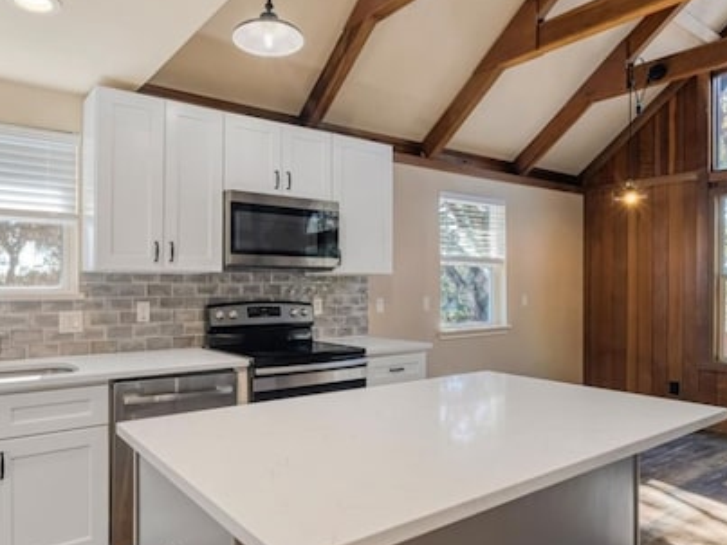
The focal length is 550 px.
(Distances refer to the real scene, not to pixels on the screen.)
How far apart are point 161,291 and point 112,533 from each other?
53.1 inches

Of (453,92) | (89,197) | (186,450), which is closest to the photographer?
(186,450)

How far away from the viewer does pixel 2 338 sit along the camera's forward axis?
106 inches

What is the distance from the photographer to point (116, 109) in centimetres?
279

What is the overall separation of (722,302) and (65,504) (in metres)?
5.68

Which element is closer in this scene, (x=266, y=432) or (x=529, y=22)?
(x=266, y=432)

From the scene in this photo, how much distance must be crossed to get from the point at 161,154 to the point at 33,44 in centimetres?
77

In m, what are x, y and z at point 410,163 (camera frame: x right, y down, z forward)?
(0.38, -0.92, 4.71)

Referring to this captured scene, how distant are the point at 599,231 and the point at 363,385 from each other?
13.4ft

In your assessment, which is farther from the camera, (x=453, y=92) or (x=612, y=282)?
(x=612, y=282)

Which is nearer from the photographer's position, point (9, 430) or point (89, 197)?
point (9, 430)

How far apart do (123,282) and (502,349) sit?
368 cm

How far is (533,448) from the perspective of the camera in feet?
4.54

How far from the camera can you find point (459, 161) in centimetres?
517

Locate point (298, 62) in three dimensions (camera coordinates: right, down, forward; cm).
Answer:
(-44, -140, 368)

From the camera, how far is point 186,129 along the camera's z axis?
9.89 ft

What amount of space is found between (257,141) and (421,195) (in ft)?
6.18

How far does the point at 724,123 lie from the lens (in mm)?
5435

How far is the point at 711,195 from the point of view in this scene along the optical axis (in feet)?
17.9

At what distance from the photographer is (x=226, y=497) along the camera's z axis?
1005 mm

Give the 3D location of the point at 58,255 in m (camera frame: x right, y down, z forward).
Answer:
(-1.72, -0.10, 2.96)

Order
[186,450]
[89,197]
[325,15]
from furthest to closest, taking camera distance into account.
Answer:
[325,15] → [89,197] → [186,450]

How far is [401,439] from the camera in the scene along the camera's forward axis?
4.72 feet
